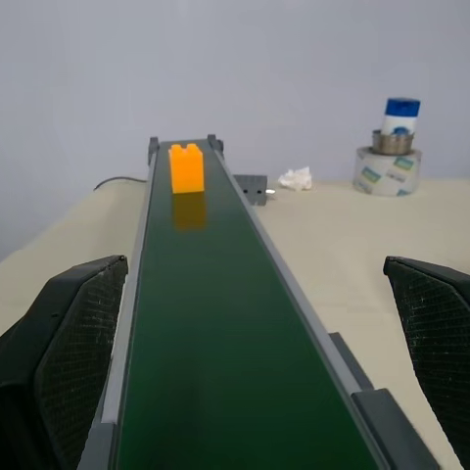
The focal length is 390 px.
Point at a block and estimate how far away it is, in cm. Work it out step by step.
Pixel: (185, 161)
Opposite edges: (186, 148), (187, 192)
Size in pixels = √((187 - 186)² + (192 - 148)²) = 44 px
Actual size ≈ 3.9 cm
Distance from the camera = focal length · actual size / size in pixels = 390 · 3.9 / 44 = 34.6 cm
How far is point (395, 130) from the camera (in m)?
0.546
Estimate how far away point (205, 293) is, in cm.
18.7
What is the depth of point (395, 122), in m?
0.542
